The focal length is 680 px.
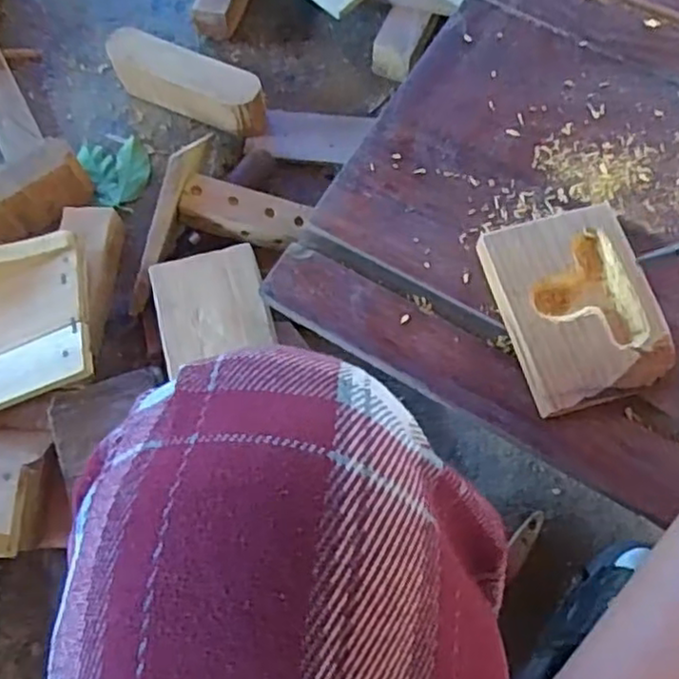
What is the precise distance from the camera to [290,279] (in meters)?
0.534

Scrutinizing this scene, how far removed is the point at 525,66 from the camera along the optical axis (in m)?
0.607

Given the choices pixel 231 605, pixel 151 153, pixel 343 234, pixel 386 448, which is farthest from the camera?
pixel 151 153

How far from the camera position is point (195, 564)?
0.151 m

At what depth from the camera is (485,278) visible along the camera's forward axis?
0.528m

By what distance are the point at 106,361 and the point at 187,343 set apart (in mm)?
126

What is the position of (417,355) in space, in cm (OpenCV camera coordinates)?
(5.8, 1.2, 50.9)

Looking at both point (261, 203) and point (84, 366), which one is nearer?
point (84, 366)

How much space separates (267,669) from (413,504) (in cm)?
5.1

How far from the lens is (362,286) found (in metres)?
0.532

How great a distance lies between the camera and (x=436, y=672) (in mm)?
174

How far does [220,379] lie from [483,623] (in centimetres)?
10.7

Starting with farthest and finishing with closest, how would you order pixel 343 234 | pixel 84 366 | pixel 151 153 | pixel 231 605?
pixel 151 153
pixel 84 366
pixel 343 234
pixel 231 605

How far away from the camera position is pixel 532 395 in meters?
0.496

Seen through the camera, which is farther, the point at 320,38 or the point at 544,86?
the point at 320,38

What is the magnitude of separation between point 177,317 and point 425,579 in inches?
20.05

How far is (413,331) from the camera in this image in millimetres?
516

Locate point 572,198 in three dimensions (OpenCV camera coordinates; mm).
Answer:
(191, -116, 556)

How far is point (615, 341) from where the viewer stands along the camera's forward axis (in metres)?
0.487

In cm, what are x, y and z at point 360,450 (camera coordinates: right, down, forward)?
(0.5, 2.8, 17.0)

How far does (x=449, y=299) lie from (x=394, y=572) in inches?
15.18

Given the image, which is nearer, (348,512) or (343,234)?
(348,512)

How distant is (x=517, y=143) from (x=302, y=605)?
0.507 m
